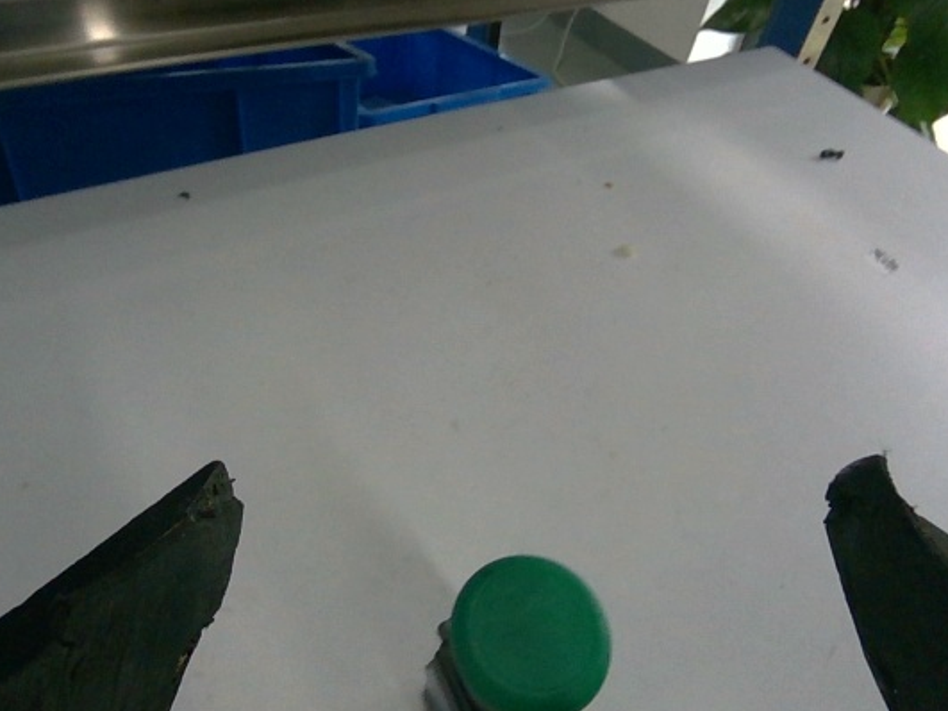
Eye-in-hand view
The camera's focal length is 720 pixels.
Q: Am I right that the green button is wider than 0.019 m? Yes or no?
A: Yes
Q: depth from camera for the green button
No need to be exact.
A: 0.16 m
